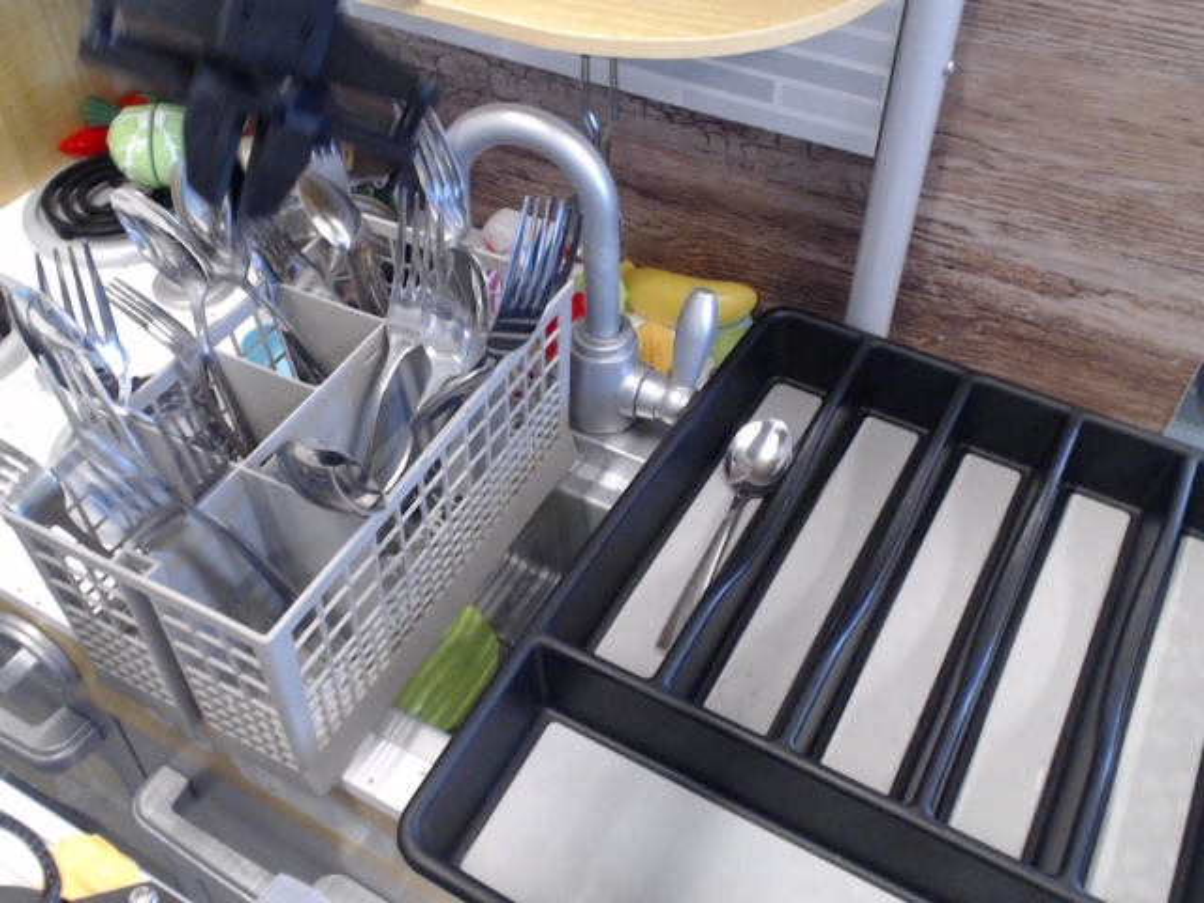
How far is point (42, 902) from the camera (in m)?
0.259
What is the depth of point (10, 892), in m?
0.261
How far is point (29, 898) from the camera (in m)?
0.260
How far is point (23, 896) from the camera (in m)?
0.260
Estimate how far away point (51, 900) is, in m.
0.259
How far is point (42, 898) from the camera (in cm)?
26.0
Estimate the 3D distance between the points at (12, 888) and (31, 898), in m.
0.006
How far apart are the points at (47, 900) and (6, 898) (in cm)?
1.0
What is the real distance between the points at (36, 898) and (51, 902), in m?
0.004
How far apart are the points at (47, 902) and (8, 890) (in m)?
0.010
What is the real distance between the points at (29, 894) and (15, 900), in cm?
0.3
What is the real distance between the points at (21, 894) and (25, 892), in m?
0.001
